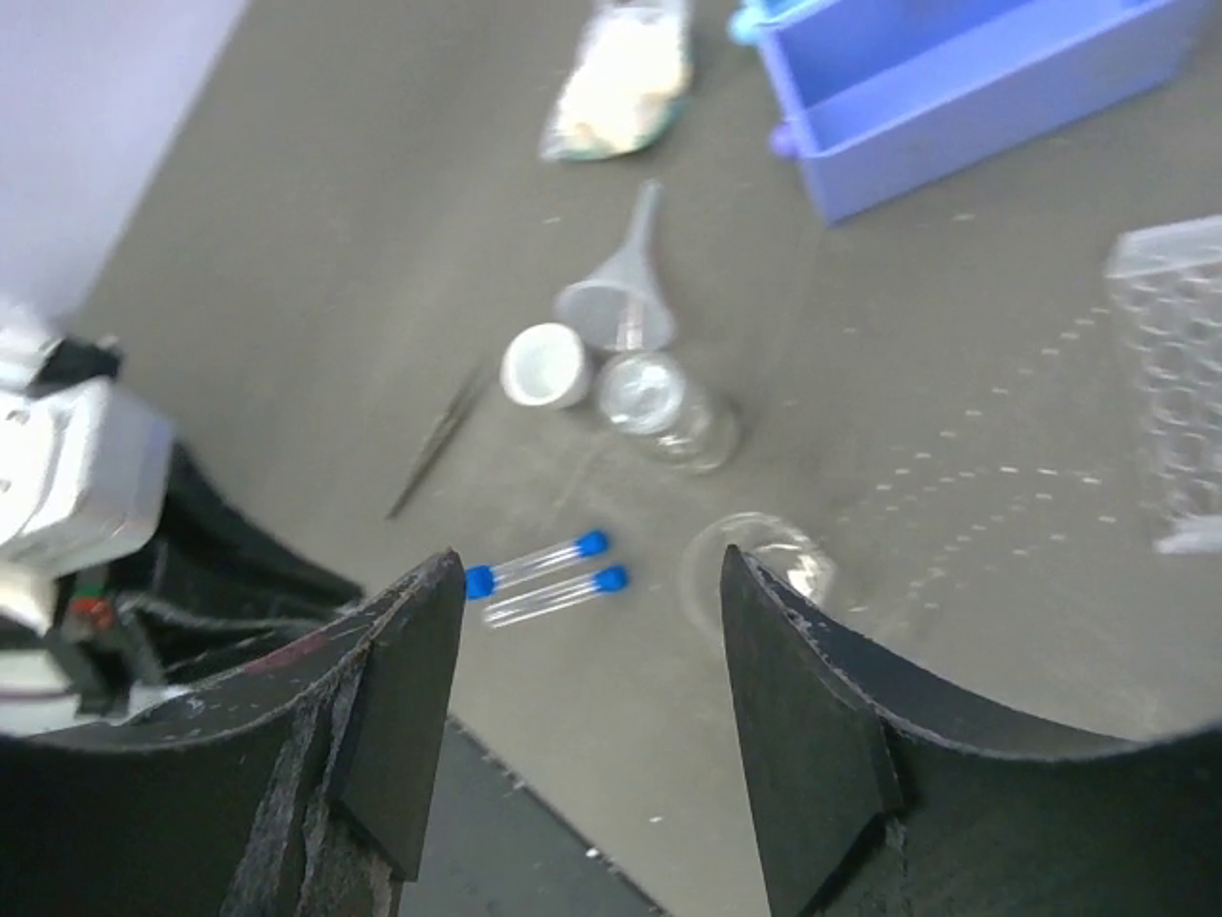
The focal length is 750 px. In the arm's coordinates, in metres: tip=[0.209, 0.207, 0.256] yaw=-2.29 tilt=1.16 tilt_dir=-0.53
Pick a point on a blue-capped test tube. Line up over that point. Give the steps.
Blue-capped test tube: at (537, 602)
Where the gripper would land: (788, 618)
Error right in the image: about -0.141 m
Error up in the image: about 0.011 m
Image right, in the arm's axes = (cos(yaw), sin(yaw)) = (cos(-2.29), sin(-2.29)) = (-0.659, -0.752)
Image up, in the arm's axes = (-sin(yaw), cos(yaw)) = (0.752, -0.659)
Move = error right * image right + error up * image up = -0.141 * (-0.659, -0.752) + 0.011 * (0.752, -0.659) = (0.101, 0.099) m
Target = tip + move = (0.209, 0.207) + (0.101, 0.099) = (0.310, 0.306) m
Distance to move = sqrt(0.101^2 + 0.099^2) = 0.141 m
Already lined up (within 0.02 m)? 0.141 >= 0.02, so no
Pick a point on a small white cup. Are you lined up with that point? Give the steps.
Small white cup: at (545, 367)
Where the gripper would land: (788, 618)
Error right in the image: about -0.121 m
Error up in the image: about 0.137 m
Image right, in the arm's axes = (cos(yaw), sin(yaw)) = (cos(-2.29), sin(-2.29)) = (-0.659, -0.752)
Image up, in the arm's axes = (-sin(yaw), cos(yaw)) = (0.752, -0.659)
Move = error right * image right + error up * image up = -0.121 * (-0.659, -0.752) + 0.137 * (0.752, -0.659) = (0.183, 0.001) m
Target = tip + move = (0.209, 0.207) + (0.183, 0.001) = (0.392, 0.208) m
Distance to move = sqrt(0.183^2 + 0.001^2) = 0.183 m
Lined up (within 0.02 m)? 0.183 >= 0.02, so no
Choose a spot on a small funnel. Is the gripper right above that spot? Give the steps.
Small funnel: at (617, 310)
Where the gripper would land: (788, 618)
Error right in the image: about -0.080 m
Error up in the image: about 0.168 m
Image right, in the arm's axes = (cos(yaw), sin(yaw)) = (cos(-2.29), sin(-2.29)) = (-0.659, -0.752)
Image up, in the arm's axes = (-sin(yaw), cos(yaw)) = (0.752, -0.659)
Move = error right * image right + error up * image up = -0.080 * (-0.659, -0.752) + 0.168 * (0.752, -0.659) = (0.179, -0.051) m
Target = tip + move = (0.209, 0.207) + (0.179, -0.051) = (0.388, 0.156) m
Distance to move = sqrt(0.179^2 + (-0.051)^2) = 0.186 m
Lined up (within 0.02 m)? 0.186 >= 0.02, so no
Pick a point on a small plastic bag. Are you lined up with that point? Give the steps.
Small plastic bag: at (625, 86)
Where the gripper would land: (788, 618)
Error right in the image: about -0.069 m
Error up in the image: about 0.297 m
Image right, in the arm's axes = (cos(yaw), sin(yaw)) = (cos(-2.29), sin(-2.29)) = (-0.659, -0.752)
Image up, in the arm's axes = (-sin(yaw), cos(yaw)) = (0.752, -0.659)
Move = error right * image right + error up * image up = -0.069 * (-0.659, -0.752) + 0.297 * (0.752, -0.659) = (0.269, -0.144) m
Target = tip + move = (0.209, 0.207) + (0.269, -0.144) = (0.478, 0.063) m
Distance to move = sqrt(0.269^2 + (-0.144)^2) = 0.305 m
Lined up (within 0.02 m)? 0.305 >= 0.02, so no
